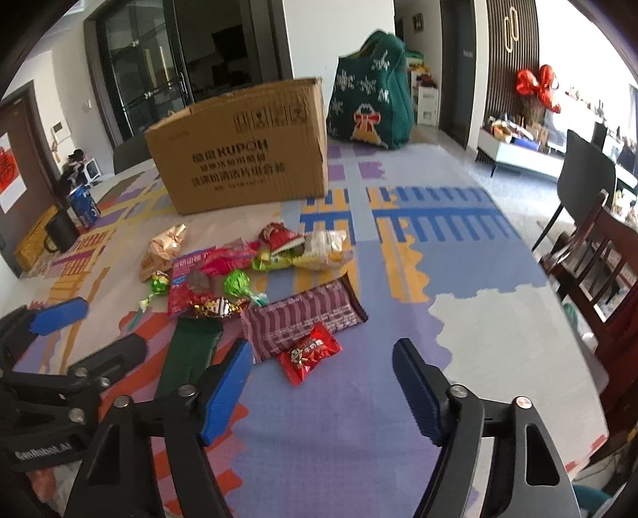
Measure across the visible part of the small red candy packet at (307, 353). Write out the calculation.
Real size ≈ 2.1 cm
Edge pixels: (297, 342), (317, 365)
Apparent size = √((317 − 297)² + (365 − 342)²) = 30 px
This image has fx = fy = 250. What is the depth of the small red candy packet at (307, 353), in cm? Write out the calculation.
Distance from the camera = focal length × real size / apparent size = 250 × 2.1 / 30 = 17.5 cm
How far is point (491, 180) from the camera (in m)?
1.716
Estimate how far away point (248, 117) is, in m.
0.217
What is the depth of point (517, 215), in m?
1.371
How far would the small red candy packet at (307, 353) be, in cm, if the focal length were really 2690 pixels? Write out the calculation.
Distance from the camera = focal length × real size / apparent size = 2690 × 2.1 / 30 = 188.3 cm
